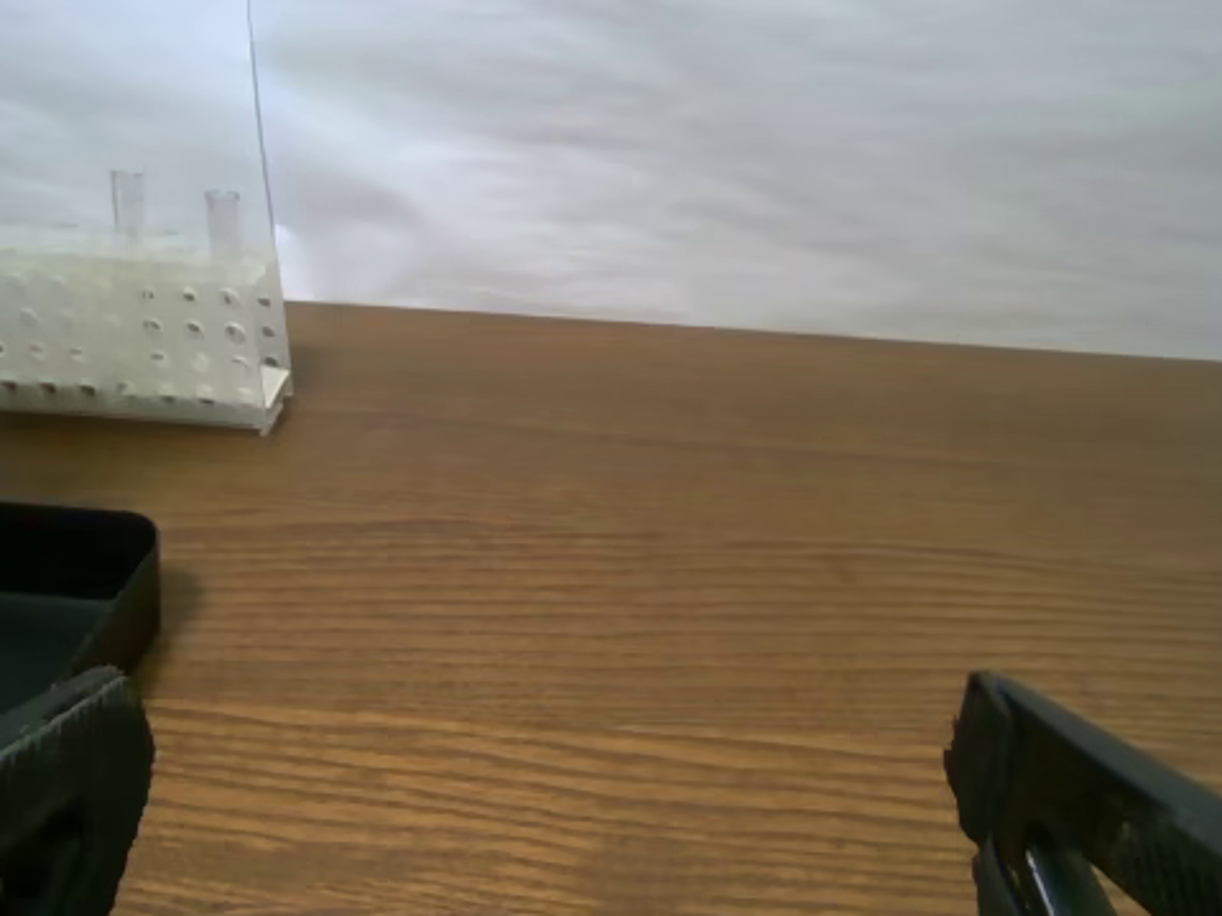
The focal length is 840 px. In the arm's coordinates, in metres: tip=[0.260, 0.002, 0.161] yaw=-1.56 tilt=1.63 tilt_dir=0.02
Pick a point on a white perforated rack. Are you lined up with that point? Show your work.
White perforated rack: at (105, 332)
Where the gripper would land if it went straight down: below the image
Offset right in the image ≈ -0.251 m
Offset up in the image ≈ 0.327 m
Image right, in the arm's axes = (cos(yaw), sin(yaw)) = (cos(-1.56), sin(-1.56)) = (0.011, -1.000)
Image up, in the arm's axes = (-sin(yaw), cos(yaw)) = (1.000, 0.011)
Move = offset right * image right + offset up * image up = -0.251 * (0.011, -1.000) + 0.327 * (1.000, 0.011) = (0.324, 0.255) m
Goal = tip + move = (0.260, 0.002) + (0.324, 0.255) = (0.584, 0.257) m
Distance to move = sqrt(0.324^2 + 0.255^2) = 0.412 m
Lined up (within 0.02 m)? 0.412 >= 0.02, so no
